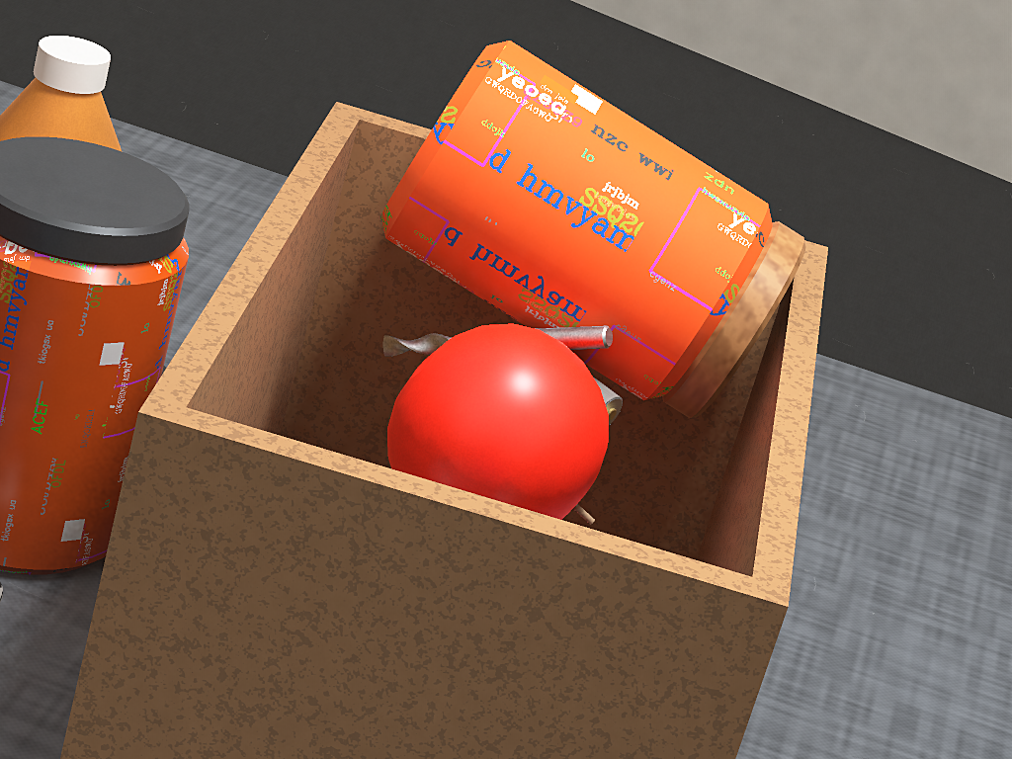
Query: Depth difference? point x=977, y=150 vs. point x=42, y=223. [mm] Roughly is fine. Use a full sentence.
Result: Seen from the camera, point x=977, y=150 lies further off than point x=42, y=223 by about 2800 millimeters.
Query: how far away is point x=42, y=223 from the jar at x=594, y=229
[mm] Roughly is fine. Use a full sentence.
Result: In the real scene, the jar at x=594, y=229 and point x=42, y=223 are separated by 196 millimeters, point to point.
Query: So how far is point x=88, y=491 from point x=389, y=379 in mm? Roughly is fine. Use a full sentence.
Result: The vector from point x=88, y=491 to point x=389, y=379 has a length of 145 millimeters.
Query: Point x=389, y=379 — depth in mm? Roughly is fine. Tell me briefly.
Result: Looking through the camera, point x=389, y=379 is about 1151 millimeters away.
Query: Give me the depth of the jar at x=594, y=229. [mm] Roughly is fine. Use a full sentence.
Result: The distance from the camera to the jar at x=594, y=229 is 1021 millimeters.
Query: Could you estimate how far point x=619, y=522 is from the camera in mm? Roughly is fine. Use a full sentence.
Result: Seen from the camera, point x=619, y=522 lies at a depth of 1162 millimeters.
